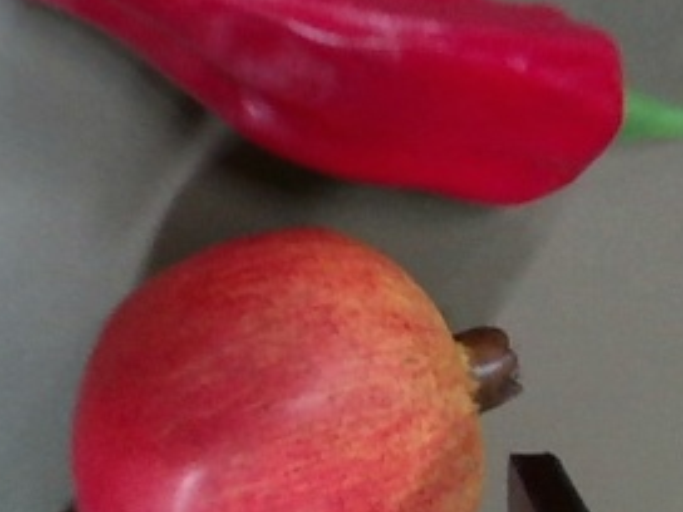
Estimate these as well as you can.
**Question:** Work out how far point (91, 503) is from the camera's viewpoint. Use a full sentence.
**Answer:** The distance from the camera to point (91, 503) is 0.177 m.

**Question:** Work out how far the red fruit at (274, 440) is from the camera's viewpoint. Use a full sentence.
**Answer:** The distance from the camera to the red fruit at (274, 440) is 0.162 m.

**Question:** Work out how far point (573, 99) is from the camera's viewpoint. Use a full sentence.
**Answer:** The distance from the camera to point (573, 99) is 0.174 m.

**Question:** Work out how far the chili at (274, 36) is from the camera's viewpoint. Use a full sentence.
**Answer:** The distance from the camera to the chili at (274, 36) is 0.156 m.

**Question:** Work out how far point (124, 136) is from the camera's viewpoint. Use a full sentence.
**Answer:** The distance from the camera to point (124, 136) is 0.203 m.

**Question:** Work out how far point (679, 53) is from the camera's viewpoint. Use a full sentence.
**Answer:** The distance from the camera to point (679, 53) is 0.222 m.

